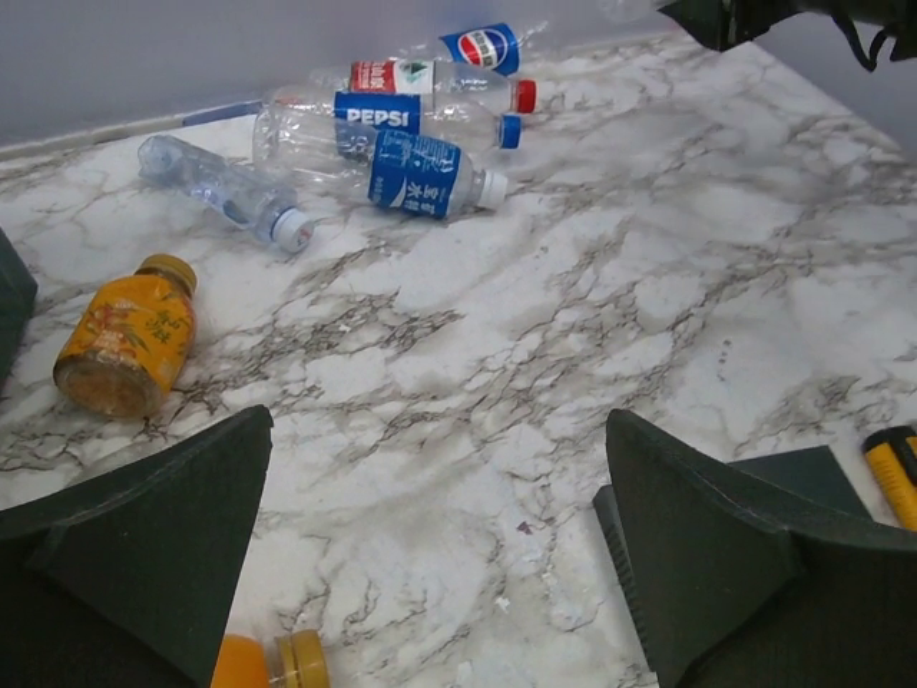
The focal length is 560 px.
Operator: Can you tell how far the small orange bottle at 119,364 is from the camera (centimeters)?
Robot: The depth is 32.8 centimeters.
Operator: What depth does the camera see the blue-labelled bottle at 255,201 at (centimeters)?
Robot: Somewhere near 44.1 centimeters.
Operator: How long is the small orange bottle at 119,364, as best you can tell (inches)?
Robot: I'd put the small orange bottle at 119,364 at 4.7 inches.
